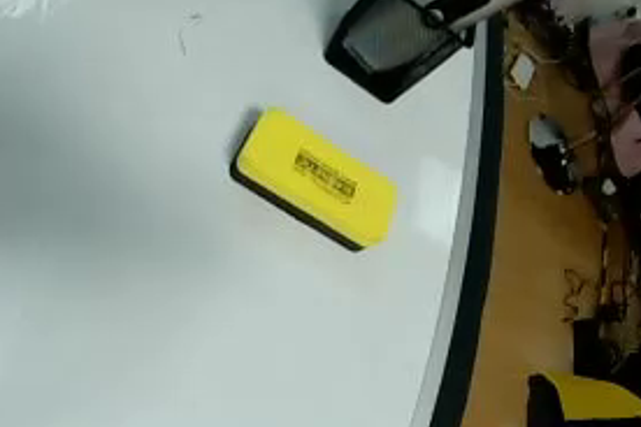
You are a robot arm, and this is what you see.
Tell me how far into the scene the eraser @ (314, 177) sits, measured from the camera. Relative to the camera, the eraser @ (314, 177) sits at a depth of 31.2cm.
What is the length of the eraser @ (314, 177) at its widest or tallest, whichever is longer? The physical length of the eraser @ (314, 177) comes to roughly 11.4cm.
